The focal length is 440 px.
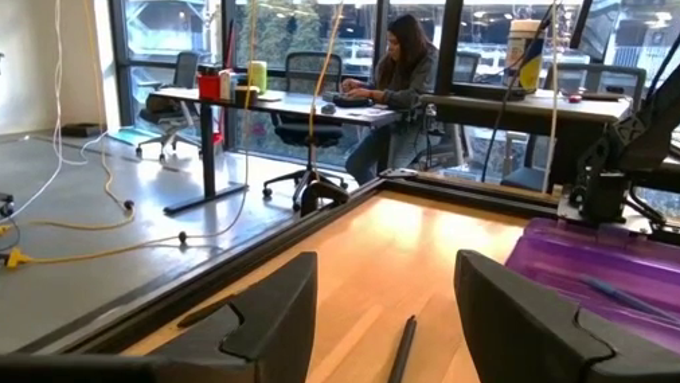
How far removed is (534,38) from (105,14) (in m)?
3.639

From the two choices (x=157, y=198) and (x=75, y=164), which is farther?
(x=75, y=164)

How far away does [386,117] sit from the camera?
182.0cm

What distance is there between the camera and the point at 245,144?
3.305m

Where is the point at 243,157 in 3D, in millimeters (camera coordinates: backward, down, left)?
(-3442, -265, 762)

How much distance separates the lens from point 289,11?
305.4 centimetres

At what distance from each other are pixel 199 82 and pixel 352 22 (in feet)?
4.067

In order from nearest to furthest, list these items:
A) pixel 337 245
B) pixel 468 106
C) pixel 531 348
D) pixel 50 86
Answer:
pixel 531 348
pixel 337 245
pixel 468 106
pixel 50 86

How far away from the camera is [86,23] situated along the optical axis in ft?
11.661

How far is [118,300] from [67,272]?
0.357 metres

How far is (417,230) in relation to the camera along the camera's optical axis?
63.6 cm

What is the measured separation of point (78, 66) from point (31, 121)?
2.042 ft

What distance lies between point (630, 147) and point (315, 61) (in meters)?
2.565

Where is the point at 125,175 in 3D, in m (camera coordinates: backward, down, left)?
(-3.093, -0.115, 1.539)

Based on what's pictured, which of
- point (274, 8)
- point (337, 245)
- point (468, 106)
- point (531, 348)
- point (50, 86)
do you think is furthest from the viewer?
point (50, 86)

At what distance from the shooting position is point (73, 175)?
301.9 cm

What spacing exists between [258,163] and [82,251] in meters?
1.586

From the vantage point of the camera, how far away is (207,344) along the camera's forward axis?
60mm

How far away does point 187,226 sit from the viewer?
2369mm

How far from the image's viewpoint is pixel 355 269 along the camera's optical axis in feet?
1.718

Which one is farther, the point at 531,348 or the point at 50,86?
the point at 50,86

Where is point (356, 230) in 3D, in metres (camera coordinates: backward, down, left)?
(-0.625, 0.056, -0.024)

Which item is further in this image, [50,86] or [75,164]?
[50,86]
